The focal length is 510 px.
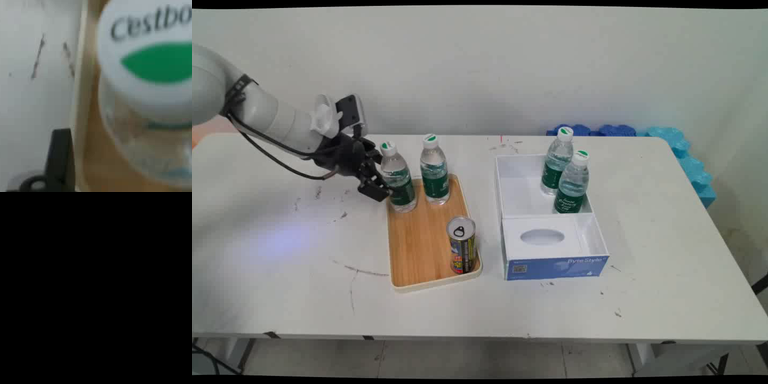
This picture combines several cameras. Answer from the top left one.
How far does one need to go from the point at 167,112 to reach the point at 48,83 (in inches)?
8.22

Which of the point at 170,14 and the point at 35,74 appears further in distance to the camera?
the point at 35,74

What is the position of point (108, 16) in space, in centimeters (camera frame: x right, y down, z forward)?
(0.3, -1.8, 11.1)

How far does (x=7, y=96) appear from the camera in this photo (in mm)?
317

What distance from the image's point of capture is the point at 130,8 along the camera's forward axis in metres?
0.11

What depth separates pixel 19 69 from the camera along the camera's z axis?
319 mm

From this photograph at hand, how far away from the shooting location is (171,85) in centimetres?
10.5

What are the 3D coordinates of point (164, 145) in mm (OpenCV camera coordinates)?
(19, 14, 140)

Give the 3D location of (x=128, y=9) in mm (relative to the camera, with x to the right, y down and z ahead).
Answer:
(7, -19, 109)

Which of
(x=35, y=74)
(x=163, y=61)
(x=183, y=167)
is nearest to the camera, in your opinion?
(x=163, y=61)

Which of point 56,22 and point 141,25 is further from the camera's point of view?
point 56,22

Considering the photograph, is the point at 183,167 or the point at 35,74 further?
the point at 35,74

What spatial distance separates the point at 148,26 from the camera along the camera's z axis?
10.8 centimetres

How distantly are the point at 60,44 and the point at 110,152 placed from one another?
0.08 m

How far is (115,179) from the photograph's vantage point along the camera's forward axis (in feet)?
0.95

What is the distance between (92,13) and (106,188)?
103 millimetres

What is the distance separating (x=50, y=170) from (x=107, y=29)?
0.06 m

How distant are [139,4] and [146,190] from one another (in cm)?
19.1

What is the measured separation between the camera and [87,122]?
30.0 centimetres

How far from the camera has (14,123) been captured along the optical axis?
0.31m

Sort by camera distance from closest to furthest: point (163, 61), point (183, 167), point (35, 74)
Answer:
point (163, 61) < point (183, 167) < point (35, 74)

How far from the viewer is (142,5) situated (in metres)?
0.11

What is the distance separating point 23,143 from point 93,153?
4.4 centimetres
